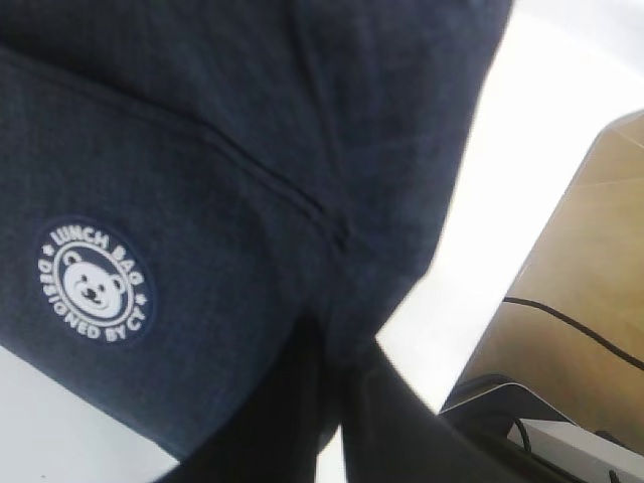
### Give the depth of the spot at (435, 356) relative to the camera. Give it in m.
0.256 m

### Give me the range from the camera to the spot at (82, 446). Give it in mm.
209 mm

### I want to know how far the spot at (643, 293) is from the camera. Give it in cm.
103.7 cm

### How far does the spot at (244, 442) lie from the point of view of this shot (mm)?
70 mm

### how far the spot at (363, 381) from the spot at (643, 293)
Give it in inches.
45.7 in

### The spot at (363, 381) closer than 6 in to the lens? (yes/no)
Yes

